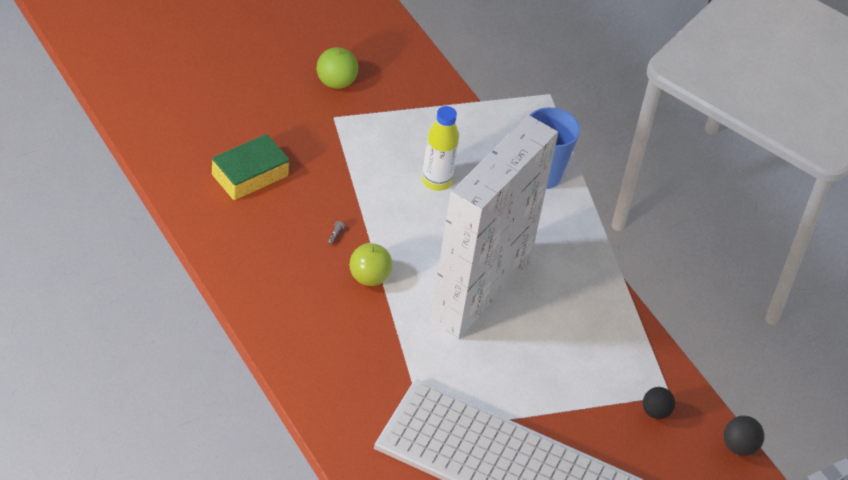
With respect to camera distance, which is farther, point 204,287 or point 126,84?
point 126,84

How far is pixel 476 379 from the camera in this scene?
2.741m

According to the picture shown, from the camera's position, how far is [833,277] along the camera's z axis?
4.023 metres

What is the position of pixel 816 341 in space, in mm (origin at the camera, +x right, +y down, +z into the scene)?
(797, 206, 3905)

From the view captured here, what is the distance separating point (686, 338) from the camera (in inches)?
152.64

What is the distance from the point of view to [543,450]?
104.50 inches

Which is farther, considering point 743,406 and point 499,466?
point 743,406

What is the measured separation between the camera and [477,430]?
2662mm

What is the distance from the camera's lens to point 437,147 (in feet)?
9.523

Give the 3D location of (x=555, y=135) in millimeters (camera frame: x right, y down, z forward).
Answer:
(183, -146, 2681)

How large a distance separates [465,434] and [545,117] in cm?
56.8

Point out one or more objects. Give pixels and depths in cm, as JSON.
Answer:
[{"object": "ball", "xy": [744, 435], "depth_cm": 266.1}, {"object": "box", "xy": [492, 225], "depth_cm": 264.7}]

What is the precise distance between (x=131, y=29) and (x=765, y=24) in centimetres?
134.8

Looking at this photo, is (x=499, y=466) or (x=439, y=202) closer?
(x=499, y=466)

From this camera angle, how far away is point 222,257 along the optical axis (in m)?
2.846

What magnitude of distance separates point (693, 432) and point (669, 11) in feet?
6.515

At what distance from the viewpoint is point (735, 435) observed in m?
2.665

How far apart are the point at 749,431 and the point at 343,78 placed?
34.49 inches
